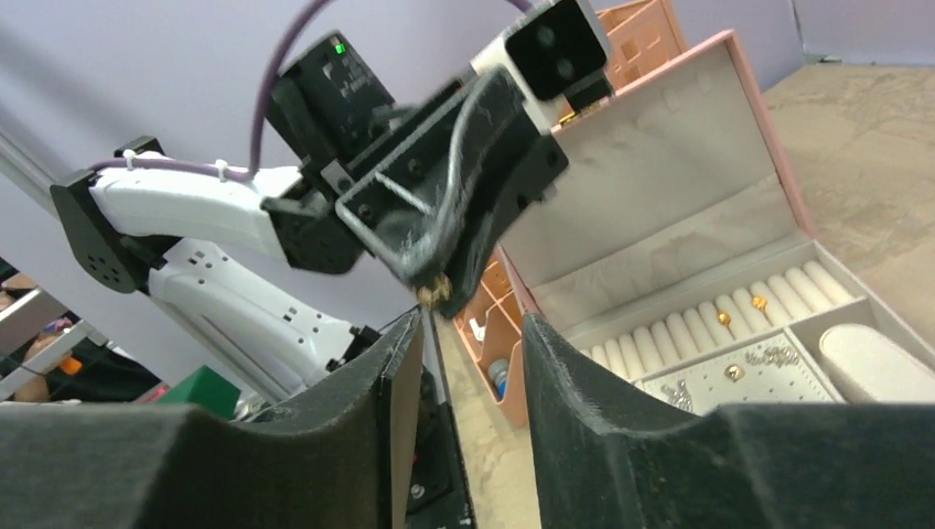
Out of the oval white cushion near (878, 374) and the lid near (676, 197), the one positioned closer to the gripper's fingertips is the oval white cushion.
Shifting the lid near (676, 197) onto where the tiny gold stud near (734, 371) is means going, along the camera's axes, 0.014 m to the right, 0.127 m down and 0.062 m back.
